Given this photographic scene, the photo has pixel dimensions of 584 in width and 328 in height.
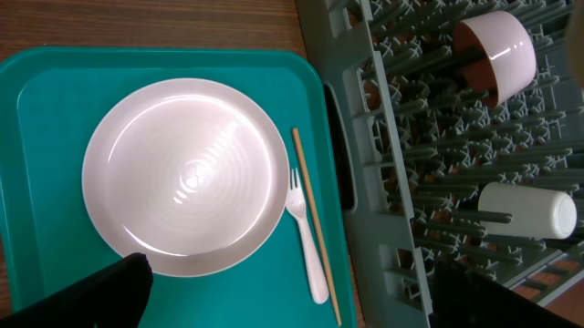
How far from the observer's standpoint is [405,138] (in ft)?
1.274

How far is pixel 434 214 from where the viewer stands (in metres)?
0.406

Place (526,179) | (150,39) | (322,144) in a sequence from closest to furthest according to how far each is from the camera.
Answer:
(150,39)
(322,144)
(526,179)

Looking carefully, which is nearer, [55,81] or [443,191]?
[55,81]

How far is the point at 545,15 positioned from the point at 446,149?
12.61 inches

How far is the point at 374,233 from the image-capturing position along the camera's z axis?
31.8 centimetres

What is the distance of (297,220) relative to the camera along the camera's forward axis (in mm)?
330

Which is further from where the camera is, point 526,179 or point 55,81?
point 526,179

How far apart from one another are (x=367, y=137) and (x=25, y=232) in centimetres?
31.4

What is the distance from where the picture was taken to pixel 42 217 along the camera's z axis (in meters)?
0.246

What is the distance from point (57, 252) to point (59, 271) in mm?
16

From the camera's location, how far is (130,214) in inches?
10.50

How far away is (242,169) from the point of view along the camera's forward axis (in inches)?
12.25

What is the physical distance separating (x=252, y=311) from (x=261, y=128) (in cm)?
19.4

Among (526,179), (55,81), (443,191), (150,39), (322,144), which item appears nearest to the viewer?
(55,81)

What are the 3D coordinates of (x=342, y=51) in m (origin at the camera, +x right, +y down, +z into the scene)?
(0.051, -0.117, 0.305)

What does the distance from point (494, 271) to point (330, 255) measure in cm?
25.7

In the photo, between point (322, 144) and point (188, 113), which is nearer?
point (188, 113)

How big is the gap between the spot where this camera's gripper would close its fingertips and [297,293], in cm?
26.2

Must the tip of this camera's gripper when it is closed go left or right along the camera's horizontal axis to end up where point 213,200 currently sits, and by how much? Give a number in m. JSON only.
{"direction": "left", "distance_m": 0.079}

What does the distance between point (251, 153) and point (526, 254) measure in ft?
1.482

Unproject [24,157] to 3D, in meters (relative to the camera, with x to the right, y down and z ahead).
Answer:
(-0.223, -0.006, 0.244)

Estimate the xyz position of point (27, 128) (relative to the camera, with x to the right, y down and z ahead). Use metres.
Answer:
(-0.222, -0.031, 0.246)

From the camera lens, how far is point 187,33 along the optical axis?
12.03 inches

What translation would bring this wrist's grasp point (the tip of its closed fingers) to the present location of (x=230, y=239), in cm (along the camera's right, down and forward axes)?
(-6.3, 4.2, 20.6)

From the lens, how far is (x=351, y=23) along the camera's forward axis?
300 mm

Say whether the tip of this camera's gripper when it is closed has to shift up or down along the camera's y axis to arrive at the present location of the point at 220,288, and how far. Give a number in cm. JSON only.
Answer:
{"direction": "down", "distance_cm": 9.2}
